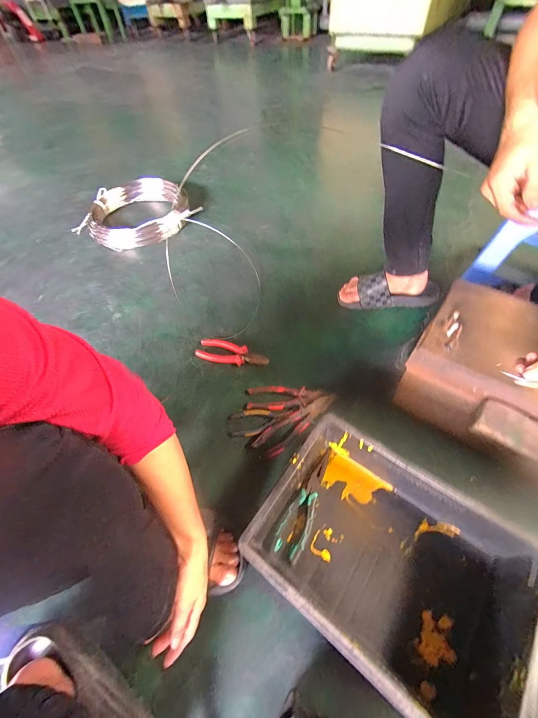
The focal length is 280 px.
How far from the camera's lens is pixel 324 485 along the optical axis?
1.725ft

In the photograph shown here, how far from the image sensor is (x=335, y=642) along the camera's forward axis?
324 millimetres

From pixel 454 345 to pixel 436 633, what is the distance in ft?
1.389

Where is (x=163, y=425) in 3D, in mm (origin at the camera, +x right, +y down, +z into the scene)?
(-127, 80, 336)

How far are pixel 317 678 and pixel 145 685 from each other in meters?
0.247

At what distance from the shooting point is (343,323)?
30.82 inches

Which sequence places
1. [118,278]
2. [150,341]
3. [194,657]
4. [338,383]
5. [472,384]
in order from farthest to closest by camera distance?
[118,278] > [150,341] > [338,383] > [472,384] > [194,657]

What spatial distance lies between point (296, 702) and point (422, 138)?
91.5 cm

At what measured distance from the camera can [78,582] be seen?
42.9 centimetres

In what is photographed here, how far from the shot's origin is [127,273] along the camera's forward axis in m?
0.896

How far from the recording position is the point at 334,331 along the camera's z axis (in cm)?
77.9

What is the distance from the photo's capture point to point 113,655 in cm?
40.8

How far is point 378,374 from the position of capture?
26.70 inches

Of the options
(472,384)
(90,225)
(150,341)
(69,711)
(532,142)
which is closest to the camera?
(69,711)

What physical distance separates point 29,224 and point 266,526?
1380mm

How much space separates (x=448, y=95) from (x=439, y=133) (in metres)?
0.054

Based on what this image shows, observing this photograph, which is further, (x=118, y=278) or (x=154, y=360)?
(x=118, y=278)

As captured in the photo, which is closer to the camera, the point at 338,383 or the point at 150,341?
the point at 338,383

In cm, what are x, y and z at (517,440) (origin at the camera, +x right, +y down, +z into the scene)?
(44.2, 14.4, 49.3)

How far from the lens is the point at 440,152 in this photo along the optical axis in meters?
0.527

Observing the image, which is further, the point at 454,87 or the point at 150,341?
the point at 150,341

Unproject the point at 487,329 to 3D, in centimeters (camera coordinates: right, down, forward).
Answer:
(36.6, -5.0, 46.6)

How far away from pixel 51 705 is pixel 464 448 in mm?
689
